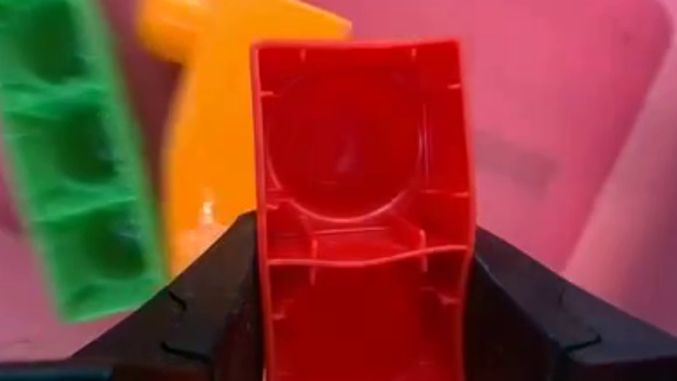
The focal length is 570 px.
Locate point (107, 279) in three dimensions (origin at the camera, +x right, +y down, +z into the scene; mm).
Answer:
(-67, 25, 162)

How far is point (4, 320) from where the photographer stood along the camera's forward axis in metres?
0.197

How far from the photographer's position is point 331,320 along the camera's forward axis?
86 millimetres

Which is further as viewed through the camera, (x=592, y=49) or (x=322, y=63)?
(x=592, y=49)

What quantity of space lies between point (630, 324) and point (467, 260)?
0.94 inches

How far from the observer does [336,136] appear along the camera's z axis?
0.279 ft

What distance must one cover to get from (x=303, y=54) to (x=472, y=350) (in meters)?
0.050

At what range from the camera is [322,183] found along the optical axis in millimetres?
87

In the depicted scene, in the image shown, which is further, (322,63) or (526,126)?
(526,126)

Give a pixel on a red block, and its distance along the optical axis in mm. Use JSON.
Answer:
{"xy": [361, 223], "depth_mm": 89}

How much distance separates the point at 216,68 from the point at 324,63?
3.27 inches

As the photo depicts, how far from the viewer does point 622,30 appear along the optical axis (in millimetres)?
205

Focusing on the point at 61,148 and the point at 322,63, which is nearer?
the point at 322,63

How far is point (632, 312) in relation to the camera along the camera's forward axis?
0.721ft

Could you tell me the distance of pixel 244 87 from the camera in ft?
0.518

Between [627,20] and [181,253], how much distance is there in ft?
0.570

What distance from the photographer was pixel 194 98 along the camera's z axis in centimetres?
15.6

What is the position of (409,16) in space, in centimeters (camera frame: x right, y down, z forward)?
(2.5, -6.1, 19.5)
